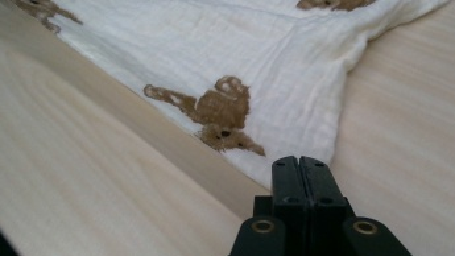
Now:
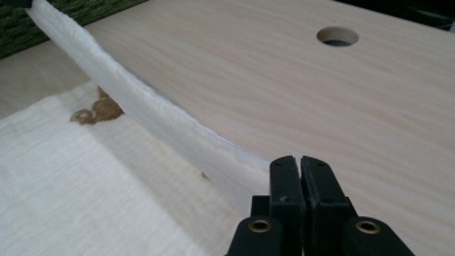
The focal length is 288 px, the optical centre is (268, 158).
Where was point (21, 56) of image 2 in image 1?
out of view
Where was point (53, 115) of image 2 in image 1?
out of view
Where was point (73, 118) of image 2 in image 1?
out of view
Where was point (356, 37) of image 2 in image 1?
out of view
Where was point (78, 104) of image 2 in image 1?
out of view
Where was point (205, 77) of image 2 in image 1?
out of view
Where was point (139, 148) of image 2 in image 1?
out of view
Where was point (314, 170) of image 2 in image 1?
on the gripper
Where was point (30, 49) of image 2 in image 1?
out of view
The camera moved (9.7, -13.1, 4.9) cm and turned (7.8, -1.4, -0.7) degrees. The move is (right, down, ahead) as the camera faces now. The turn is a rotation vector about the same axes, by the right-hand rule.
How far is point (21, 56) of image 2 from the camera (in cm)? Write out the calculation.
In image 1: out of view, so can't triangulate
Estimated depth ~ 34.2 cm
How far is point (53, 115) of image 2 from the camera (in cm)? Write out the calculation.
In image 1: out of view, so can't triangulate
Estimated depth ~ 26.9 cm
